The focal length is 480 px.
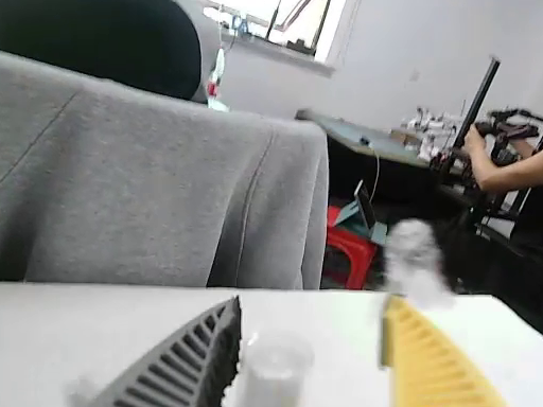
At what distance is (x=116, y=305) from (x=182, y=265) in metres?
0.077

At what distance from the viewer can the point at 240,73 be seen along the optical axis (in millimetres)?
2375

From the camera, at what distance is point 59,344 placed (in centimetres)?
39.6

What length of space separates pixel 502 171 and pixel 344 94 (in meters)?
1.399

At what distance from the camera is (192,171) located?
47.0cm

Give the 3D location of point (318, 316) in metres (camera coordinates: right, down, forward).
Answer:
(0.052, 0.124, 0.521)

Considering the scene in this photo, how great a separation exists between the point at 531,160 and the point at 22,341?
1196 millimetres

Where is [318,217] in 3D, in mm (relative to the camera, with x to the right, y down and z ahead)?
(57, 17, 575)

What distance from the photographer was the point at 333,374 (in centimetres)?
43.5

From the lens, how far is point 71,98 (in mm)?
414

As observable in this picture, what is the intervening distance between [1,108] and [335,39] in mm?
2226

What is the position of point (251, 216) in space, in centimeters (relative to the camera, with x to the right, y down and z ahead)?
(-2.2, 1.5, 52.7)

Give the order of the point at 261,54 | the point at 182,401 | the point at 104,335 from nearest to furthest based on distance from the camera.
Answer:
the point at 182,401 → the point at 104,335 → the point at 261,54

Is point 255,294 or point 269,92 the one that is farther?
point 269,92

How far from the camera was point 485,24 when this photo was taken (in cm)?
261.4

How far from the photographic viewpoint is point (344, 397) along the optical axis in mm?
409

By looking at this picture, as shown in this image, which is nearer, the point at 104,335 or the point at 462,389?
the point at 462,389

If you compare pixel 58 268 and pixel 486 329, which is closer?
pixel 58 268

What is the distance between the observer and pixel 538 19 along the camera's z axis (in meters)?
2.653

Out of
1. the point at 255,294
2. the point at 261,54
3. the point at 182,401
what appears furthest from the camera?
the point at 261,54

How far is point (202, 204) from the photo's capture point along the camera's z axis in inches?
19.10

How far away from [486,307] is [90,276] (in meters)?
0.510

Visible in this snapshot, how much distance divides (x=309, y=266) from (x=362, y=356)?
142 mm
